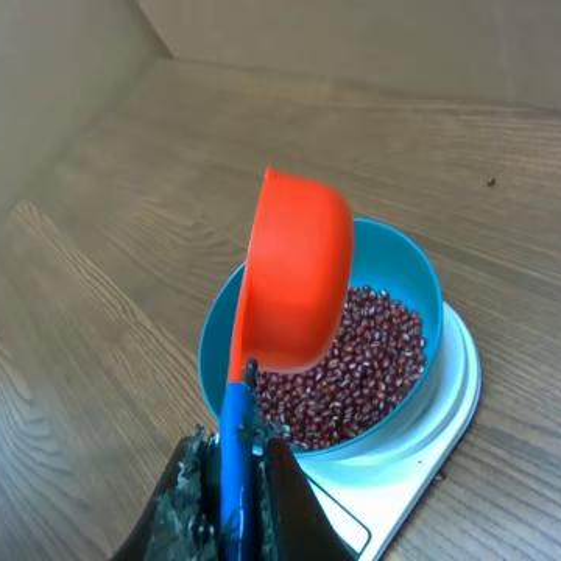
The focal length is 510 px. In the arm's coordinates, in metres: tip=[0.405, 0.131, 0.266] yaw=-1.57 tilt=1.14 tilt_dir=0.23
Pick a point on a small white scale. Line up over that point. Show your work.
Small white scale: at (370, 485)
Spot straight below the gripper: (249, 464)
Error right in the picture: about -0.041 m (measured parallel to the ground, though from here the point appears right of the landing spot)
Error up in the picture: about 0.065 m (measured parallel to the ground, though from here the point appears below the landing spot)
Picture right, in the arm's axes = (cos(yaw), sin(yaw)) = (cos(-1.57), sin(-1.57)) = (0.001, -1.000)
Picture up, in the arm's axes = (-sin(yaw), cos(yaw)) = (1.000, 0.001)
Move = error right * picture right + error up * picture up = -0.041 * (0.001, -1.000) + 0.065 * (1.000, 0.001) = (0.065, 0.041) m
Target = tip + move = (0.405, 0.131) + (0.065, 0.041) = (0.470, 0.172) m
Length of the move = sqrt(0.065^2 + 0.041^2) = 0.077 m
Lined up before the move (within 0.02 m)? 0.077 >= 0.02, so no
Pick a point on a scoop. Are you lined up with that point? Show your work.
Scoop: at (301, 248)
Spot straight below the gripper: (249, 464)
Error right in the picture: about 0.008 m
Error up in the picture: about 0.062 m
Picture right, in the arm's axes = (cos(yaw), sin(yaw)) = (cos(-1.57), sin(-1.57)) = (0.001, -1.000)
Picture up, in the arm's axes = (-sin(yaw), cos(yaw)) = (1.000, 0.001)
Move = error right * picture right + error up * picture up = 0.008 * (0.001, -1.000) + 0.062 * (1.000, 0.001) = (0.062, -0.008) m
Target = tip + move = (0.405, 0.131) + (0.062, -0.008) = (0.467, 0.123) m
Length of the move = sqrt(0.062^2 + (-0.008)^2) = 0.063 m
Lined up (within 0.02 m)? 0.063 >= 0.02, so no
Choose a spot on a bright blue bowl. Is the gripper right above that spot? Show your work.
Bright blue bowl: at (390, 267)
Spot straight below the gripper: (249, 464)
Error right in the picture: about 0.005 m
Error up in the picture: about 0.197 m
Picture right, in the arm's axes = (cos(yaw), sin(yaw)) = (cos(-1.57), sin(-1.57)) = (0.001, -1.000)
Picture up, in the arm's axes = (-sin(yaw), cos(yaw)) = (1.000, 0.001)
Move = error right * picture right + error up * picture up = 0.005 * (0.001, -1.000) + 0.197 * (1.000, 0.001) = (0.197, -0.005) m
Target = tip + move = (0.405, 0.131) + (0.197, -0.005) = (0.602, 0.126) m
Length of the move = sqrt(0.197^2 + (-0.005)^2) = 0.197 m
Lined up (within 0.02 m)? 0.197 >= 0.02, so no
